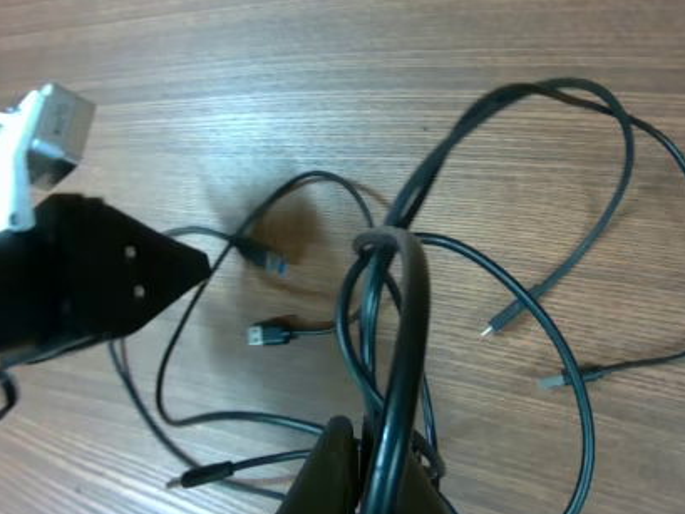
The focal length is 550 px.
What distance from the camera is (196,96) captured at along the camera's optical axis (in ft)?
1.290

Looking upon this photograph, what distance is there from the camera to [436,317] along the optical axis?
31.3cm

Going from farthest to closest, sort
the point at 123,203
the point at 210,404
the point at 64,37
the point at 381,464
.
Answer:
1. the point at 64,37
2. the point at 123,203
3. the point at 210,404
4. the point at 381,464

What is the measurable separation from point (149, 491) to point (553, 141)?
0.351 m

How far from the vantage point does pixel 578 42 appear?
28.9cm

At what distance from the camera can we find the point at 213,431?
0.369m

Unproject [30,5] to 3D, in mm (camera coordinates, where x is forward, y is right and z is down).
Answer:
(474, -271, -219)

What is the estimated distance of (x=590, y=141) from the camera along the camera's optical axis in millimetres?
284

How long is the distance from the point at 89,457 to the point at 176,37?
12.55 inches

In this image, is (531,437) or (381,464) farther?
(531,437)

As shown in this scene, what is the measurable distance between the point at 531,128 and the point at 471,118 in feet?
0.115

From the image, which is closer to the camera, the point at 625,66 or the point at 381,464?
the point at 381,464

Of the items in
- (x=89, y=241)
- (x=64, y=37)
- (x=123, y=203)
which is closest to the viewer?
(x=89, y=241)

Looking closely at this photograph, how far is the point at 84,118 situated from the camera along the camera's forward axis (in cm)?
28.2

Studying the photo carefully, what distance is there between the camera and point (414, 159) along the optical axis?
0.323 m

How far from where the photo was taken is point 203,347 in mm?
377

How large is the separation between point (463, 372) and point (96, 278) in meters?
0.196

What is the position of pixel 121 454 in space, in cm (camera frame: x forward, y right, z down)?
(40.0, -15.9, 14.2)

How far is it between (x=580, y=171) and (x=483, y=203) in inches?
2.13

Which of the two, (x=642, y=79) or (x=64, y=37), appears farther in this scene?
(x=64, y=37)

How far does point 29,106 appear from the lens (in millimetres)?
263

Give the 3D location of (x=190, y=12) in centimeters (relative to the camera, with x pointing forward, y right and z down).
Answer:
(40.2, -11.3, -18.2)

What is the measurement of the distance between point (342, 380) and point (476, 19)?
0.758 ft
